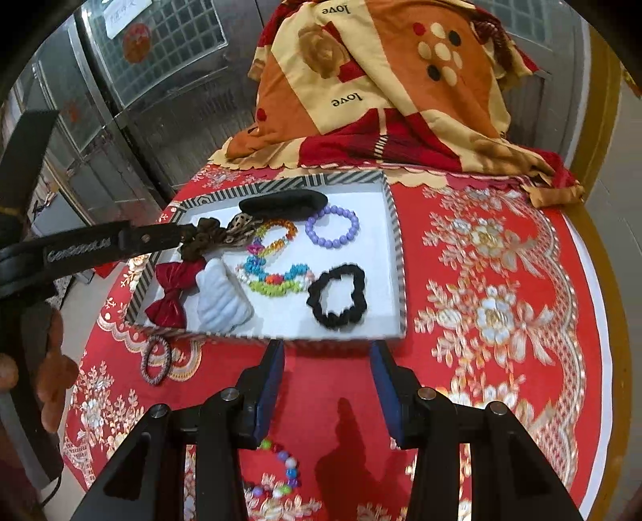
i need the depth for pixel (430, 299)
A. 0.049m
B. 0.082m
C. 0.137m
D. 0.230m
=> D.
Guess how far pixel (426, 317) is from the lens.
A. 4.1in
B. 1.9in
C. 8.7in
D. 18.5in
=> C.
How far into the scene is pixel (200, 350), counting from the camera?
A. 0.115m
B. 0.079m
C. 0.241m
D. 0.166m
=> C.
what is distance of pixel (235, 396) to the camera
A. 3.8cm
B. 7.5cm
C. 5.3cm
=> B.
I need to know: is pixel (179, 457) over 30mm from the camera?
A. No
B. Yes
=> B.
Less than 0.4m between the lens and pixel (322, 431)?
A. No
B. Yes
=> B.
